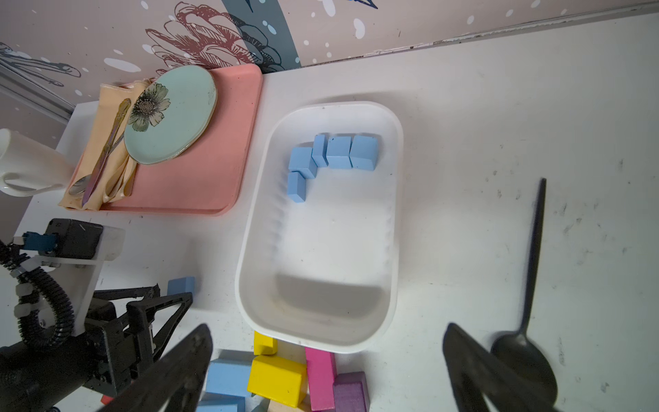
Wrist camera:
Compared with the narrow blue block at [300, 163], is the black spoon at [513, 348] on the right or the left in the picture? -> right
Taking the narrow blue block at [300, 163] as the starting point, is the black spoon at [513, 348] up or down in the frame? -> down
